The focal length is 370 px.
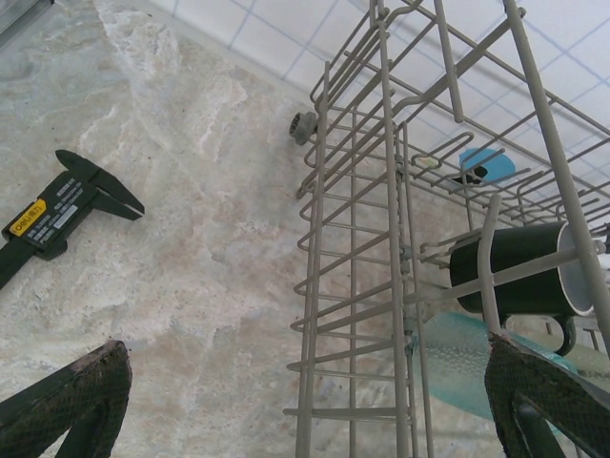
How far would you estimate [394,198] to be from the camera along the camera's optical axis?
199 millimetres

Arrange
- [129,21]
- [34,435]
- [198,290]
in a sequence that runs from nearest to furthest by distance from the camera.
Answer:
[34,435] → [198,290] → [129,21]

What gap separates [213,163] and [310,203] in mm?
102

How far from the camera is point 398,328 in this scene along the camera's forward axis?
0.549ft

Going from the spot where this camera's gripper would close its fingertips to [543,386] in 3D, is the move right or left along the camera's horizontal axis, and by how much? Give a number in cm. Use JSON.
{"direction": "right", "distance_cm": 4.6}

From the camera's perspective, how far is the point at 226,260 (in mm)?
317

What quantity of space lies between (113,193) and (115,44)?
17.1cm

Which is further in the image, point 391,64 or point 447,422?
point 391,64

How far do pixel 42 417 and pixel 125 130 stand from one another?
0.999 ft

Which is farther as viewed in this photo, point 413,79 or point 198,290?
point 413,79

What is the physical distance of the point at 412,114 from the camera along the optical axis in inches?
17.97

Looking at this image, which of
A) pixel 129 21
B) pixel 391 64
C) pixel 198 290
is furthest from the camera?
pixel 391 64

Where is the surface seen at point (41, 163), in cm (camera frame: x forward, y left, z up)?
(27.8, 19.8, 5.1)

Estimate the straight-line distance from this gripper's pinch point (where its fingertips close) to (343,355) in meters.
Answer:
0.233

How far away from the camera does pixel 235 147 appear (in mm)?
371

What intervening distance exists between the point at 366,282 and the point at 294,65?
277mm

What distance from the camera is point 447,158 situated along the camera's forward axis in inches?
20.95

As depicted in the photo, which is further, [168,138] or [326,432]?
[168,138]

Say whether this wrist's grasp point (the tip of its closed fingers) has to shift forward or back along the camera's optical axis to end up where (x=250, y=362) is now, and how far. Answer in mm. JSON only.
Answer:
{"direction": "forward", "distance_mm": 196}

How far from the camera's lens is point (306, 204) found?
0.380 metres

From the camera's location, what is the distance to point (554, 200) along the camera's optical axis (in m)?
0.561

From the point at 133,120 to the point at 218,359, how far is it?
219 mm

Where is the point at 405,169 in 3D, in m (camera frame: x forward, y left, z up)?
(0.411, -0.112, 0.068)

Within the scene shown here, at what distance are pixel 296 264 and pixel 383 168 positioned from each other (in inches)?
7.58

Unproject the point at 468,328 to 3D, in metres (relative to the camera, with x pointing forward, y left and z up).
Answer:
(0.300, -0.133, -0.079)

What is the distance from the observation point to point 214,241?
1.048 ft

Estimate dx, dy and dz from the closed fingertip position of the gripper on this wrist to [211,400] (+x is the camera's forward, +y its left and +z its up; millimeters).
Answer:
(172, 68, -89)
